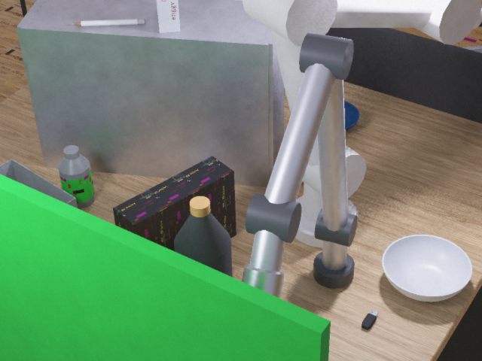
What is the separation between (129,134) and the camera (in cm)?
180.9

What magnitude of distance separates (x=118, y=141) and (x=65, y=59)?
20.5 cm

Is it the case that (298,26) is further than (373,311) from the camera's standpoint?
No

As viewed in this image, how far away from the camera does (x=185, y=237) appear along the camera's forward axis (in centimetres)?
133.3

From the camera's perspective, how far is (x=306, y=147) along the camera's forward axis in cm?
120.0

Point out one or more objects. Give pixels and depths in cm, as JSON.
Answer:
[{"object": "bottle", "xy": [77, 177], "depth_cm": 174.3}, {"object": "bowl", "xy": [426, 267], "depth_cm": 163.2}]

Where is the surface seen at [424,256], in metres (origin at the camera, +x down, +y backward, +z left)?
(0.141, -1.640, -0.339)

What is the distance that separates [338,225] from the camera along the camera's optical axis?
4.958 feet

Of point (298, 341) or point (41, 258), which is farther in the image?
point (41, 258)

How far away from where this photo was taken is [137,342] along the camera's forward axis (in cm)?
110.1

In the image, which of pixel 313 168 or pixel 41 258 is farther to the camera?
pixel 313 168

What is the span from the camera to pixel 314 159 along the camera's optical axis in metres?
1.581

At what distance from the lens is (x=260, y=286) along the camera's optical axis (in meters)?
1.181

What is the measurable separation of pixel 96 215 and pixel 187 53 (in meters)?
0.379

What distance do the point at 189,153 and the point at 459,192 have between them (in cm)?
55.6

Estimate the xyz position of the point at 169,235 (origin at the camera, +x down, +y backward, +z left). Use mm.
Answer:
(99, -1586, 127)

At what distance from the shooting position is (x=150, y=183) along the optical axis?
72.98 inches

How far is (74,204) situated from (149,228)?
253mm
